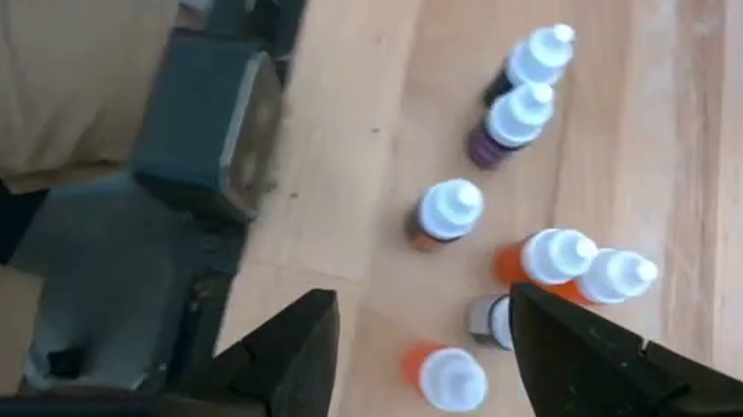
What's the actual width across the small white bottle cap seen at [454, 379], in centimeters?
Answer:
1.9 cm
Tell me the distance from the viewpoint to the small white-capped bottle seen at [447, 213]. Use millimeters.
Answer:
141 mm
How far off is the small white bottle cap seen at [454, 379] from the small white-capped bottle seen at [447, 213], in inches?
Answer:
1.8 in
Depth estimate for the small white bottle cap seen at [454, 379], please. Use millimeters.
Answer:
131 mm
